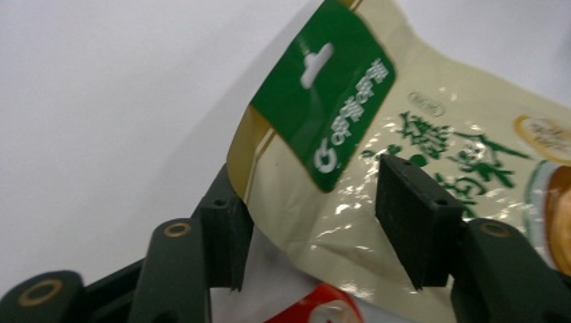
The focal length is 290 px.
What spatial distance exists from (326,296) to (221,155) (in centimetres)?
7.1

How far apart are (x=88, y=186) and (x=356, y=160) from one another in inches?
4.45

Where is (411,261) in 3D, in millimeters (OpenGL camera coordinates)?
(33, -27, -77)

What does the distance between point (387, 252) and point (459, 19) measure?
0.138m

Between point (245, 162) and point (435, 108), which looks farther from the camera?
point (435, 108)

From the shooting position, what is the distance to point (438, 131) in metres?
0.130

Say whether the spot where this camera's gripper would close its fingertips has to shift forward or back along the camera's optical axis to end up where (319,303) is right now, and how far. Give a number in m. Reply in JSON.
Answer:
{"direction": "back", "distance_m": 0.021}

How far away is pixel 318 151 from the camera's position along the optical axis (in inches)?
4.49

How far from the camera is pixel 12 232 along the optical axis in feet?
0.377

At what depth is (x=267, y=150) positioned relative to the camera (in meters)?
0.102

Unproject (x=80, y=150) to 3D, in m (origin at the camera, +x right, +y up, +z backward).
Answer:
(-0.091, 0.005, -0.128)

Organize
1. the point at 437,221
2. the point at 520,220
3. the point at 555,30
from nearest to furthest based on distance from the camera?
the point at 437,221 < the point at 520,220 < the point at 555,30

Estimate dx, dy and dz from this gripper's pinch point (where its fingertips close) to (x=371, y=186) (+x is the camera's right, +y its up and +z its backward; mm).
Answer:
(25, -2, -4)

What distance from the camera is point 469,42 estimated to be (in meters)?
0.154

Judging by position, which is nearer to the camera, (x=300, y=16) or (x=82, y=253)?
(x=82, y=253)

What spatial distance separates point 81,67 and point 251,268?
0.127 metres

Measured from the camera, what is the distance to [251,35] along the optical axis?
15.2 cm

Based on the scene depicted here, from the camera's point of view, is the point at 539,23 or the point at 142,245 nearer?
the point at 142,245

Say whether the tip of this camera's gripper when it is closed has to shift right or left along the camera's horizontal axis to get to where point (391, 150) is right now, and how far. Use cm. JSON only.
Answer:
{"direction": "right", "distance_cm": 3.5}

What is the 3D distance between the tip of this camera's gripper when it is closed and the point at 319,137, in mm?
17

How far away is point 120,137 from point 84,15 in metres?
0.079

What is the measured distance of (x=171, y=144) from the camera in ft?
0.426

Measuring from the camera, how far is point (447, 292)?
0.299ft

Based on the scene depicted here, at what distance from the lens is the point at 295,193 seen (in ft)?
0.347

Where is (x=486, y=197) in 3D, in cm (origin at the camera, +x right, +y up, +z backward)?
(7.7, -1.4, -11.1)

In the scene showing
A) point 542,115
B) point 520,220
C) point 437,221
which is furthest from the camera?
point 542,115

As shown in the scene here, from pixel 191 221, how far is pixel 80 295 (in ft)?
0.082
